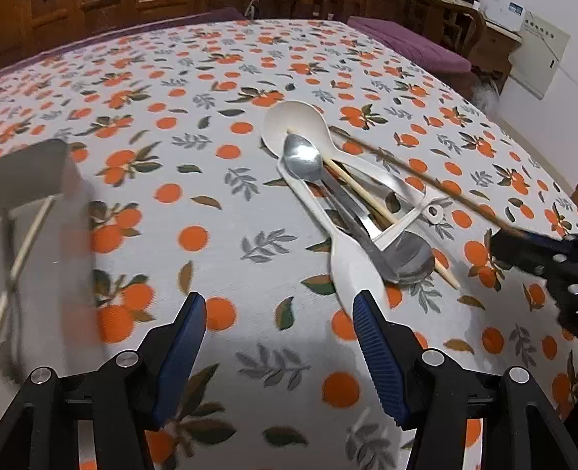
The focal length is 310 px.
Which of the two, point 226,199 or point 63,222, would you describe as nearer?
point 63,222

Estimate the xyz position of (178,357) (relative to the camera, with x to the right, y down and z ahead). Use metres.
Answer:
(-0.034, 0.038, 0.086)

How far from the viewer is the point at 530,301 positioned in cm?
19.6

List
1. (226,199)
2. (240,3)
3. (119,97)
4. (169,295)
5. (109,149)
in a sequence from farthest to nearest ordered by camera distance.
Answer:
(240,3)
(119,97)
(109,149)
(226,199)
(169,295)

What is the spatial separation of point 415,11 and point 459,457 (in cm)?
167.7

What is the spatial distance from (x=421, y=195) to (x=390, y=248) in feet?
0.190

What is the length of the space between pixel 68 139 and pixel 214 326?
258 mm

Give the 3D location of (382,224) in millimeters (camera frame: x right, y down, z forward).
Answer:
(70, -7, 227)

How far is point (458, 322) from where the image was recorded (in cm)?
18.3

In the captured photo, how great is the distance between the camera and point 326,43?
0.497 metres

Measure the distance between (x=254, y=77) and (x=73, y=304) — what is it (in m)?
0.344

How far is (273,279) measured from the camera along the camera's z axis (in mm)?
191

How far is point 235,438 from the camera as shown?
5.15 inches

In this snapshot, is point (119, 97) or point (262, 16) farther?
point (262, 16)

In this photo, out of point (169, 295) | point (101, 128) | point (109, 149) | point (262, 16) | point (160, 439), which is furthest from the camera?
point (262, 16)

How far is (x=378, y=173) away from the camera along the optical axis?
232 millimetres

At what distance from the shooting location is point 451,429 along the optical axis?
0.171ft

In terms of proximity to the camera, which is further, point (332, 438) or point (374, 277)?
point (374, 277)

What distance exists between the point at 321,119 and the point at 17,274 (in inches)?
10.92

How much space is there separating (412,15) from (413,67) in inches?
43.14

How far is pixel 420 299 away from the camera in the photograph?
19.2 cm

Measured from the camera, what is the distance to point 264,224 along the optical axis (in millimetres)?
217

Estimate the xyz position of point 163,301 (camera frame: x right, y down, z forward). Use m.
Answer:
(-0.074, 0.040, 0.172)
